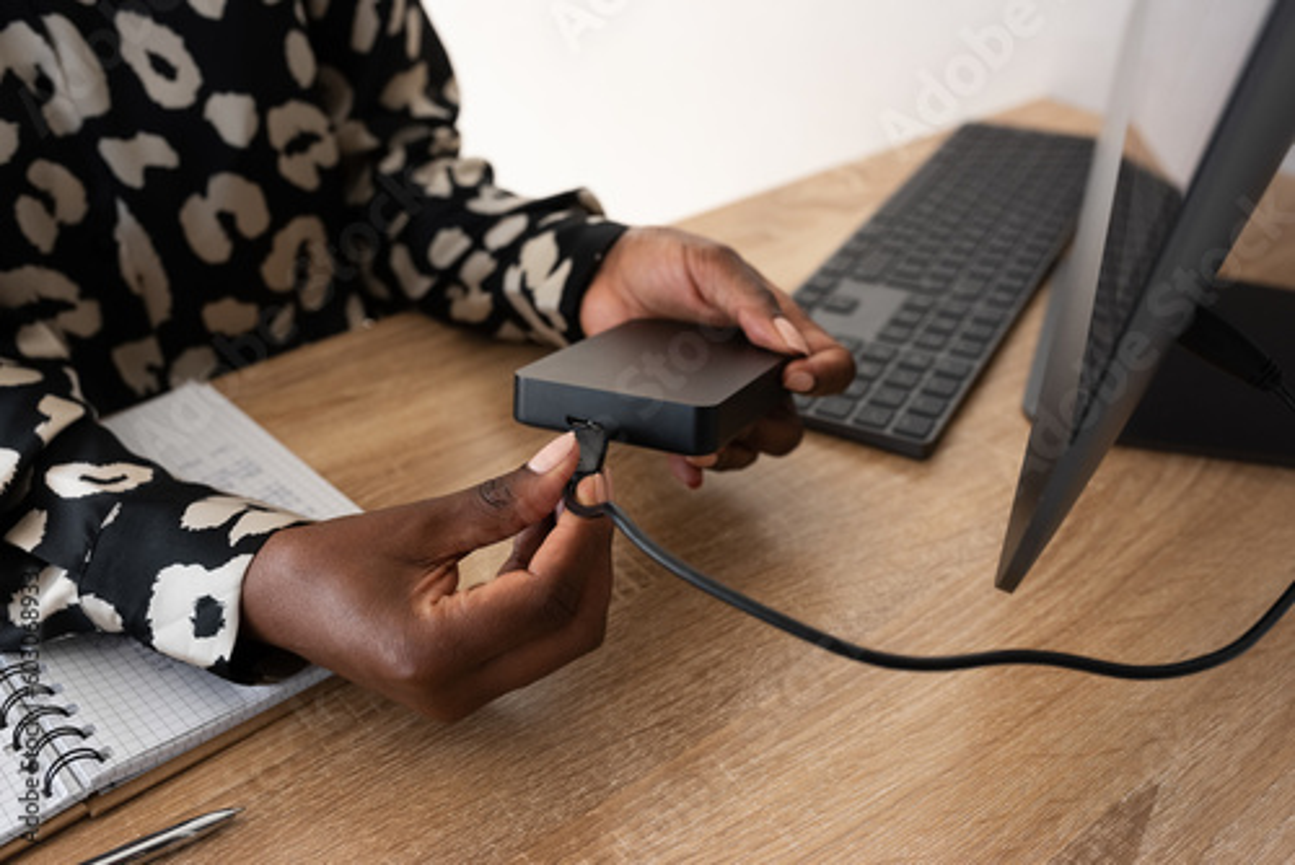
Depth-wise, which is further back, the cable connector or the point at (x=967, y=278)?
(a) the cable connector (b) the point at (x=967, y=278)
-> b
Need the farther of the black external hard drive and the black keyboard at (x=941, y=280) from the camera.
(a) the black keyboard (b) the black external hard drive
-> a
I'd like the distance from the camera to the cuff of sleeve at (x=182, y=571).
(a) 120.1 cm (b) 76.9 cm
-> b
